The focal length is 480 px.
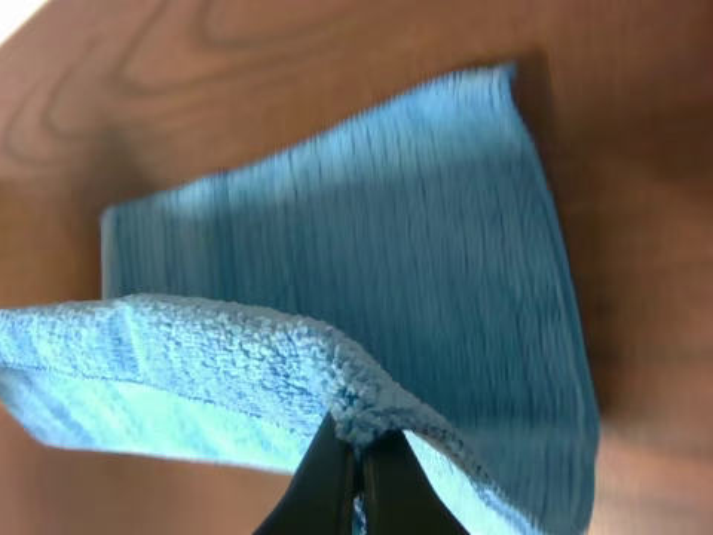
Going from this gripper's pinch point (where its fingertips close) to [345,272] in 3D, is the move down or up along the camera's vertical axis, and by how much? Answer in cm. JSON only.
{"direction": "up", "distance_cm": 3.2}

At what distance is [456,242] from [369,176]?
0.052m

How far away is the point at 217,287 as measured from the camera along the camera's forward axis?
0.269 meters

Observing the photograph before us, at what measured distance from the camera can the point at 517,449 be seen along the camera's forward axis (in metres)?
0.169

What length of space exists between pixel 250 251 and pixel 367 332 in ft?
0.276

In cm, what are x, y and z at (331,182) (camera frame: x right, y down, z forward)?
(-1.1, -4.0, 22.5)

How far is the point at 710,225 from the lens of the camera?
0.145 m

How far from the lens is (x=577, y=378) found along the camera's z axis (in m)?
0.164

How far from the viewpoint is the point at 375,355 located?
0.676 ft

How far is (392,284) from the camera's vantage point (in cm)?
20.5

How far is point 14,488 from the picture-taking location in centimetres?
42.5

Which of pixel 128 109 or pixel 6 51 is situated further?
pixel 6 51

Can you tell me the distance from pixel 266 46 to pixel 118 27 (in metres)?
0.153

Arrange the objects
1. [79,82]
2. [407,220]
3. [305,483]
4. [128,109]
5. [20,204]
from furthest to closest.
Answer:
[20,204], [79,82], [128,109], [407,220], [305,483]

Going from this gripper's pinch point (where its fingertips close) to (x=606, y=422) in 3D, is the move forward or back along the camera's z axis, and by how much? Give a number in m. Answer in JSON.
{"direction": "forward", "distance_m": 0.066}

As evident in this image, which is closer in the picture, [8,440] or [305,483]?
[305,483]

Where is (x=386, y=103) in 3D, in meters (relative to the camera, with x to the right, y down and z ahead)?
(0.013, -0.071, 0.209)

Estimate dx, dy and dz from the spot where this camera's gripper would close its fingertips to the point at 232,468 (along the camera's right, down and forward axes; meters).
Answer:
(-0.067, 0.076, 0.168)

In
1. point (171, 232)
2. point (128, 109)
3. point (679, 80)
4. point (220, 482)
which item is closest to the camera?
point (679, 80)

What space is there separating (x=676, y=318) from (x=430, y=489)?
4.98 inches

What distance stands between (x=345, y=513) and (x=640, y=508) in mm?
140

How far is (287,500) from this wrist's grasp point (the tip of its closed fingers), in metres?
0.036

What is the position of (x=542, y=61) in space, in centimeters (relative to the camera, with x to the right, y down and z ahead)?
(6.7, -7.4, 17.2)

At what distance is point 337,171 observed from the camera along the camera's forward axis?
0.732ft

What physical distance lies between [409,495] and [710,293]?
13.3cm

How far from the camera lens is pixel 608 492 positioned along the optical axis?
16.1cm
